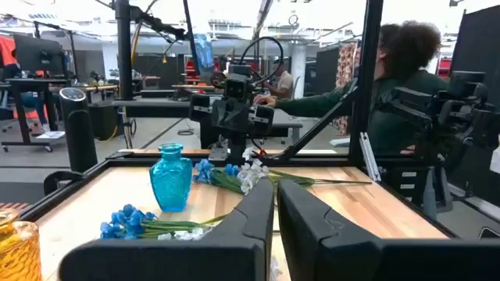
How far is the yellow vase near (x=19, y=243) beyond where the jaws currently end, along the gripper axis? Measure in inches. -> 5.1in.
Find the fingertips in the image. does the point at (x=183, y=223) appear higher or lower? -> Lower.
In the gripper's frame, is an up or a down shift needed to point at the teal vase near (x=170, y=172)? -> Down.
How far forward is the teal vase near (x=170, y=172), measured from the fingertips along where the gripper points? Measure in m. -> 0.325m.
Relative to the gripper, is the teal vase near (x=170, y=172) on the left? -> Yes.
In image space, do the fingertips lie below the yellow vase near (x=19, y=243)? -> No.
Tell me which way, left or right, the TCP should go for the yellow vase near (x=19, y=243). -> Left.
